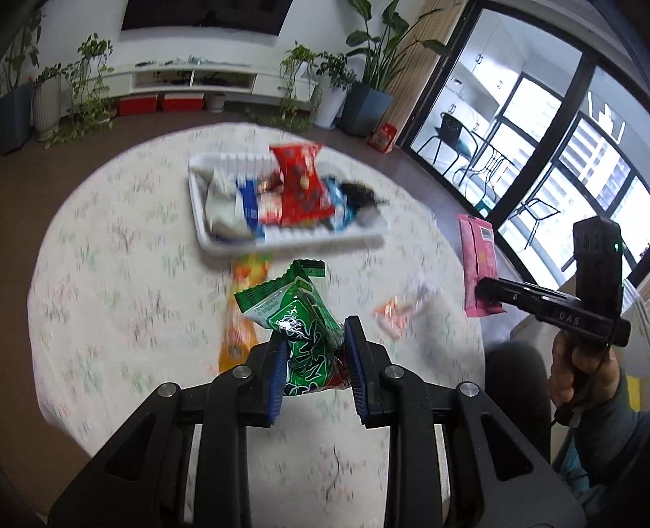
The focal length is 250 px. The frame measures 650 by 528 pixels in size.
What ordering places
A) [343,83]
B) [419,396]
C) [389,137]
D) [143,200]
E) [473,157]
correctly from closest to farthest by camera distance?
[419,396], [143,200], [343,83], [389,137], [473,157]

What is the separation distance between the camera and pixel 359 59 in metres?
1.79

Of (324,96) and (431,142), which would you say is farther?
(431,142)

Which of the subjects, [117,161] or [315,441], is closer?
[315,441]

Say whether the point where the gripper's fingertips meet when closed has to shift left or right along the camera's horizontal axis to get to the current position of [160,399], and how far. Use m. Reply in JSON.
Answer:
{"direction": "left", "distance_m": 0.046}

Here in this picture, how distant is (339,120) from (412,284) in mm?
2319

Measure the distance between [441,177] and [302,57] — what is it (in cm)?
176.7

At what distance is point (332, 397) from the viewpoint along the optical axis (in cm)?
19.3

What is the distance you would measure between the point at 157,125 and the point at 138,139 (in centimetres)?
23.3

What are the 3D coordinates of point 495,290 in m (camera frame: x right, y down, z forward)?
(0.155, 0.026, 0.179)

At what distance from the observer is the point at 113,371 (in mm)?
139

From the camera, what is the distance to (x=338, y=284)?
28.4cm

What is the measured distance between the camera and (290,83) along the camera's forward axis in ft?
5.27

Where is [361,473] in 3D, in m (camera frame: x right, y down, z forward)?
(0.037, 0.175, 0.149)

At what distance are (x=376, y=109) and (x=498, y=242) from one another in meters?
1.68

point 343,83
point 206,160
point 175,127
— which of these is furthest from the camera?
point 343,83

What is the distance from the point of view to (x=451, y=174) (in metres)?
2.41

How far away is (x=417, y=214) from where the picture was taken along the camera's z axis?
484mm

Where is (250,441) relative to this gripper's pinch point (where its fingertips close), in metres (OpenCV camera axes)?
(-0.049, 0.100, 0.017)

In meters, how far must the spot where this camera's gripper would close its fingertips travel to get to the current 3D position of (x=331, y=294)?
0.14

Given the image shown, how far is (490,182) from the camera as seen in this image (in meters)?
2.64

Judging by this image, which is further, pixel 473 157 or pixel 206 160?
pixel 473 157

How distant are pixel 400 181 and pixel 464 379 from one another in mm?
1866

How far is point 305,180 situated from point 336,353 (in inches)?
9.66

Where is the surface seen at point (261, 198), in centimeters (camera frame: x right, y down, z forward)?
(-7.0, -7.9, 30.8)

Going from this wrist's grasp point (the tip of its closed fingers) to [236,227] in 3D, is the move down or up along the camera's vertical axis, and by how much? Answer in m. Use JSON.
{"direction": "up", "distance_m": 0.067}

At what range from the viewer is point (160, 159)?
1.101 feet
